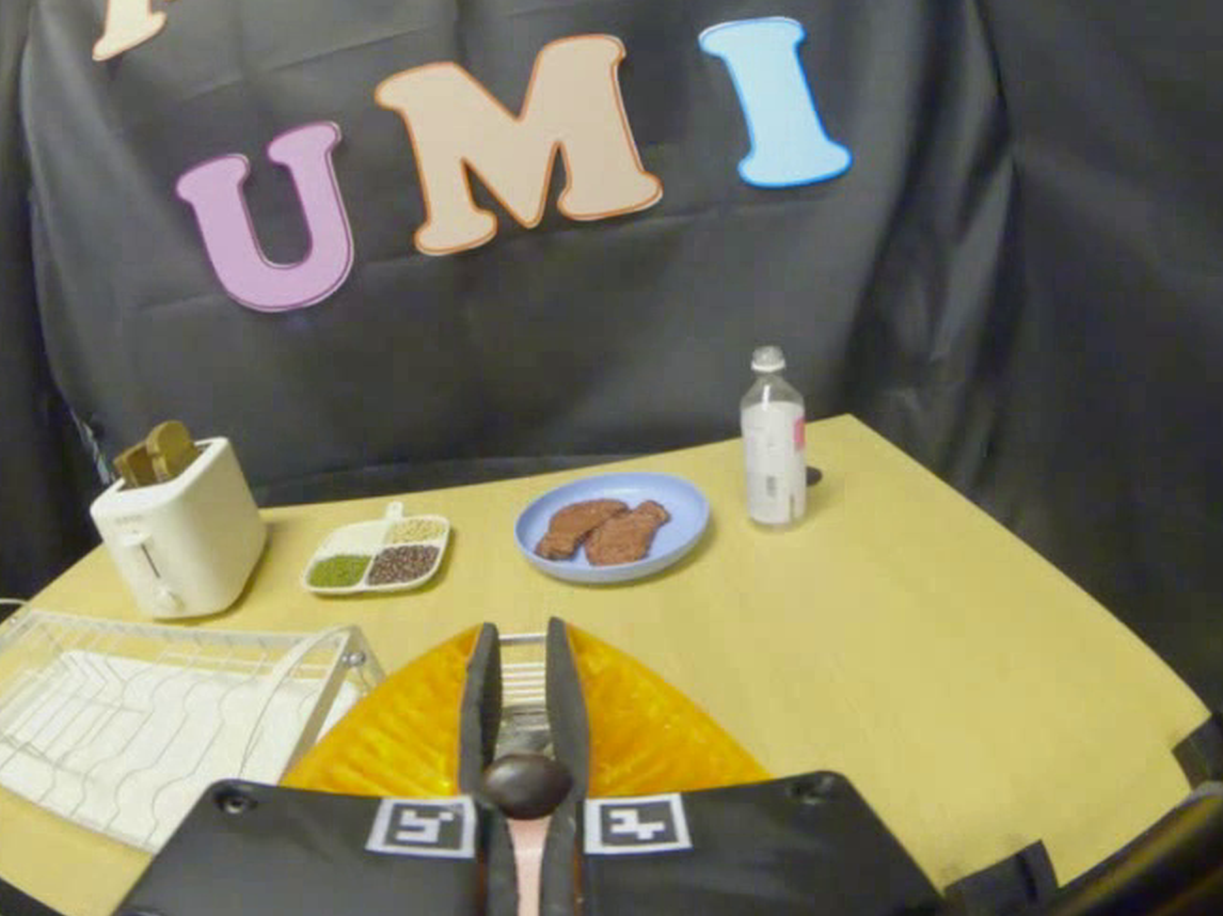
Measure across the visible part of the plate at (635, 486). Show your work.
Physical size ≈ 20.2 cm
Opposite edges: (516, 539), (707, 518)
Apparent size = √((707 − 516)² + (539 − 518)²) = 192 px
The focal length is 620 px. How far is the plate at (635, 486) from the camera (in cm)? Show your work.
Distance from the camera = focal length × physical size / apparent size = 620 × 20.2 / 192 = 65.2 cm
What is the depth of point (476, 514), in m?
0.76
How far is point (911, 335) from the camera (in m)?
0.81
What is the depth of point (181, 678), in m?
0.45
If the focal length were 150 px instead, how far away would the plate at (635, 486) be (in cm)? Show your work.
Distance from the camera = focal length × physical size / apparent size = 150 × 20.2 / 192 = 15.8 cm
